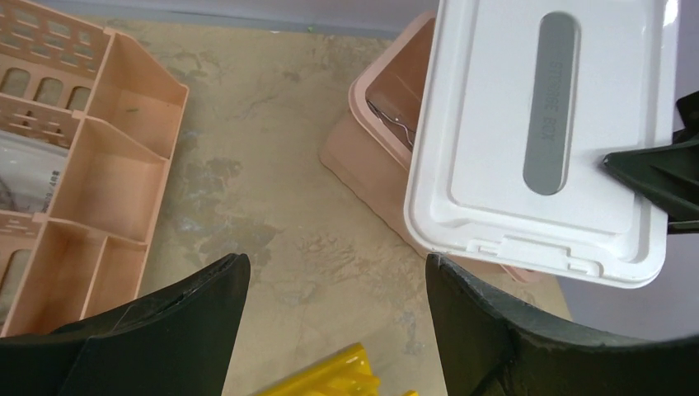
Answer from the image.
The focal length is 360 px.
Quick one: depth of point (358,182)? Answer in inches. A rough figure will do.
17 in
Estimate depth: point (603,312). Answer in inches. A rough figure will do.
24 in
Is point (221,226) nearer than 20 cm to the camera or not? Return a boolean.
False
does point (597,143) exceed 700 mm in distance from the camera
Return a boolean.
False
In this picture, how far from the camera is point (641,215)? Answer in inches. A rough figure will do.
11 in
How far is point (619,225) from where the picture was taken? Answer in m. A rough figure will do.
0.28 m
